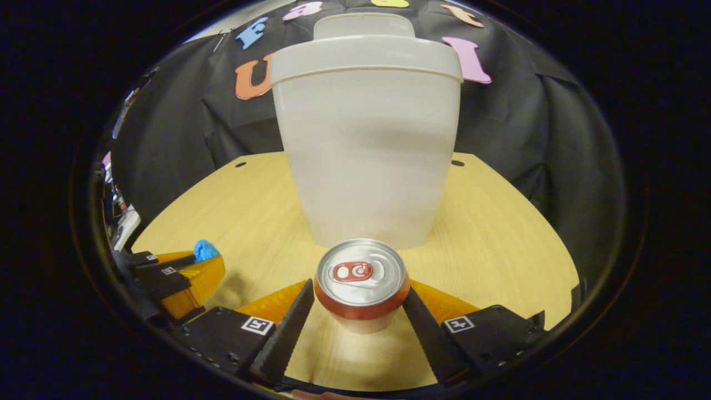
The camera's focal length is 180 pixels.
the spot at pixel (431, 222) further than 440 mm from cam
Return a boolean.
false
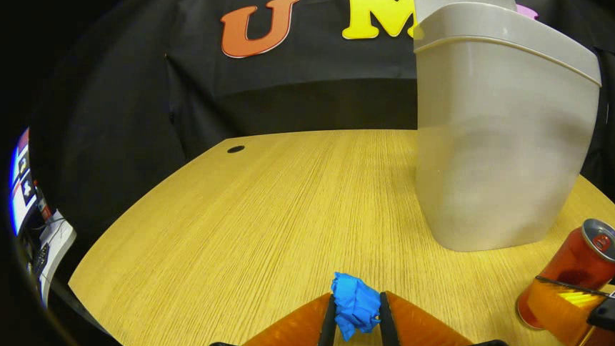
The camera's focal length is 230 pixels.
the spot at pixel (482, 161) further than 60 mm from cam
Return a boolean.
true
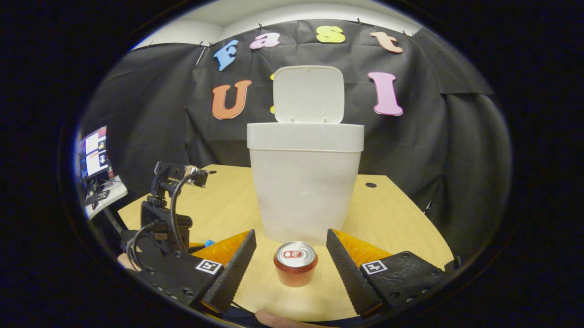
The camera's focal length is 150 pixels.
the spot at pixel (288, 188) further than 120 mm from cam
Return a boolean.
true
